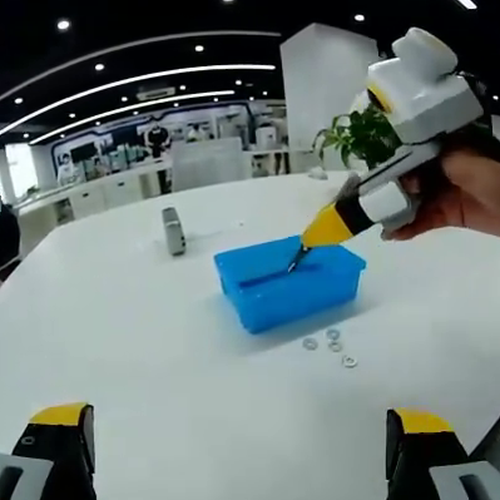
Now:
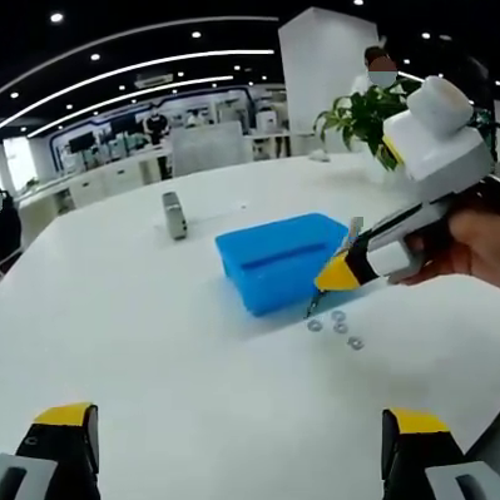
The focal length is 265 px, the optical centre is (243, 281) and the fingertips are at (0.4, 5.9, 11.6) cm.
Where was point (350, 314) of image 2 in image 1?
[345, 332]
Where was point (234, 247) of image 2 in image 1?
[233, 265]
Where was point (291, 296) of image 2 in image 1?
[287, 314]
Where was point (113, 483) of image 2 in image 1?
[109, 486]
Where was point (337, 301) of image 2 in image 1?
[332, 319]
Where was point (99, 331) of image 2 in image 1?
[97, 341]
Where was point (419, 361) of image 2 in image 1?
[414, 381]
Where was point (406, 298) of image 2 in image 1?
[401, 317]
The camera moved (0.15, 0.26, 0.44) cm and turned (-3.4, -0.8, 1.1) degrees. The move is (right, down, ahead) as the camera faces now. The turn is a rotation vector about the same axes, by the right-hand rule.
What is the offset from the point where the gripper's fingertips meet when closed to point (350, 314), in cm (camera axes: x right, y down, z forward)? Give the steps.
Same point in image 1: (345, 332)
Lens distortion: small
Without the rotation = (345, 332) rotated by (3.4, 0.8, -1.1) degrees = (349, 314)
Shift in x = 349 - 350 = -1 px, too small to triangulate
Depth by eye ≈ 27.5 cm
Right of the camera ≈ 11.9 cm
Down from the camera ≈ 3.6 cm
Offset = (right, down, depth) - fingertips = (11.9, 3.6, 27.5) - (0.4, 5.9, 11.6) = (11.5, -2.3, 15.9) cm
Between the fingers? no
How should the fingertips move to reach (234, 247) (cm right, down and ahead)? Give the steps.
Same point in image 1: (233, 265)
Lens distortion: small
Without the rotation = (233, 265) rotated by (3.4, 0.8, -1.1) degrees = (236, 249)
Shift in x = 236 - 234 = 2 px, too small to triangulate
Depth by eye ≈ 35.8 cm
Right of the camera = (x - centre x) · depth / focal length = (234 - 243) · 35.8 / 265 = -1.2 cm
Down from the camera = (y - centre y) · depth / focal length = (247 - 281) · 35.8 / 265 = -4.6 cm
Offset = (right, down, depth) - fingertips = (-1.2, -4.6, 35.8) - (0.4, 5.9, 11.6) = (-1.6, -10.5, 24.2) cm
Between the fingers? no
